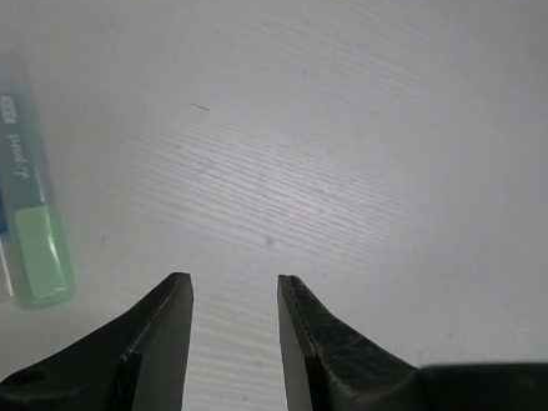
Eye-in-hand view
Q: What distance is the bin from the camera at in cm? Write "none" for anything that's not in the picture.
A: none
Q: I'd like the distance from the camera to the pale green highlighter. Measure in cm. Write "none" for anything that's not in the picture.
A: 22.8
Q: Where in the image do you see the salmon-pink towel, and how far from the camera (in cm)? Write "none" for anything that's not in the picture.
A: none
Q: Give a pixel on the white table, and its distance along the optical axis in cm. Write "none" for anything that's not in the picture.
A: <412, 111>, 31.7 centimeters
